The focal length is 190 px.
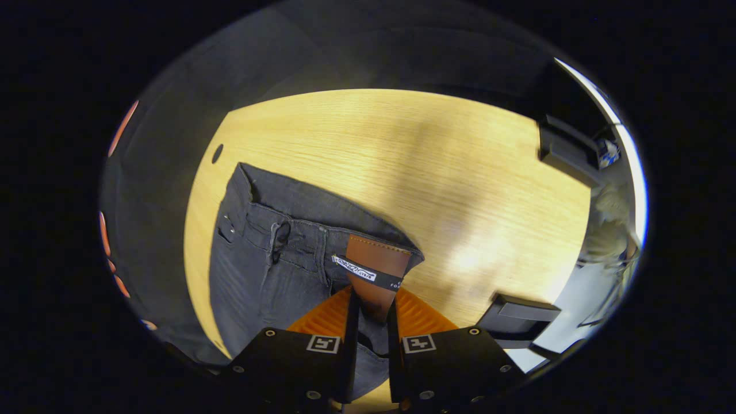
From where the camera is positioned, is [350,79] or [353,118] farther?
[350,79]

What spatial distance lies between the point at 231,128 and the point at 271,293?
0.425 metres

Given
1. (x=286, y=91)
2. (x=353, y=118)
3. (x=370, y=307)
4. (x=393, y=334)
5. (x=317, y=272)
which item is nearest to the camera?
(x=393, y=334)

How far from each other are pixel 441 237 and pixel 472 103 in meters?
0.165

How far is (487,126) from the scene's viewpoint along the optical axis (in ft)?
0.444

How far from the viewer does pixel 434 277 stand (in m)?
0.133

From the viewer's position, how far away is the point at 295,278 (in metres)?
0.154

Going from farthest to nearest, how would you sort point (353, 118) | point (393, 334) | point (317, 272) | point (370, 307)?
point (353, 118) → point (317, 272) → point (370, 307) → point (393, 334)

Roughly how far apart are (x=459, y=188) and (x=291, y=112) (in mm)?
261

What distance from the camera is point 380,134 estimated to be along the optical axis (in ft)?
0.560

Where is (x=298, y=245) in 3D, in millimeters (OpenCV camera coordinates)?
(-65, 36, 158)

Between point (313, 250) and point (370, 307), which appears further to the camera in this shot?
point (313, 250)

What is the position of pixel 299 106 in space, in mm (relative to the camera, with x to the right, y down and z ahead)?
(-107, -184, 226)

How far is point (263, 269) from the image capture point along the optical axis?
0.172 metres

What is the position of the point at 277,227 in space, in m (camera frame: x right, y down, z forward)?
(-0.090, 0.018, 0.165)

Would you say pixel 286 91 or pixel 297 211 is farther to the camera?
pixel 286 91

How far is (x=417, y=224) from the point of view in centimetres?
14.6

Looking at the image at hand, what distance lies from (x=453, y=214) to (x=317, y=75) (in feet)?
2.228

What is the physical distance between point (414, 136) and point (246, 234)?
8.90 inches

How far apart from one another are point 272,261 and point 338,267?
0.272ft

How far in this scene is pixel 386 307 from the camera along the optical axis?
0.354 feet

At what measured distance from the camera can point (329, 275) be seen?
0.140m

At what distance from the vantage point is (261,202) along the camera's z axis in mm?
193
